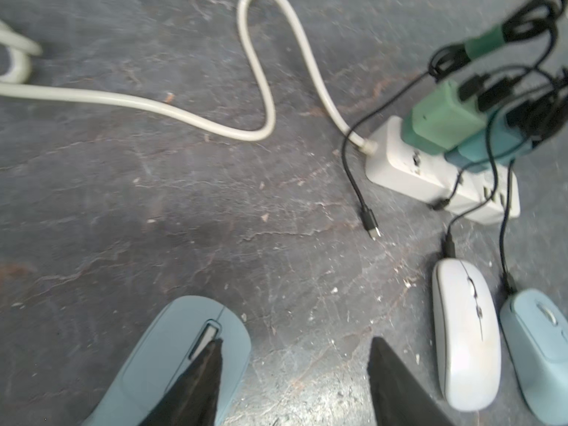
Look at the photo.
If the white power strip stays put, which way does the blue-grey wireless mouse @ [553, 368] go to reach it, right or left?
left

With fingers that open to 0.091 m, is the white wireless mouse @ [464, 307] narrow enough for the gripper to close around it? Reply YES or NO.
YES

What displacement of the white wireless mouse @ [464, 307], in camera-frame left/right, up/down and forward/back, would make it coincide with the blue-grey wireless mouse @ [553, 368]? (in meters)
right 0.079 m / down 0.051 m / forward 0.007 m

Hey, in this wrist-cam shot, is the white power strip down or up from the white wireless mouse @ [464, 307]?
up

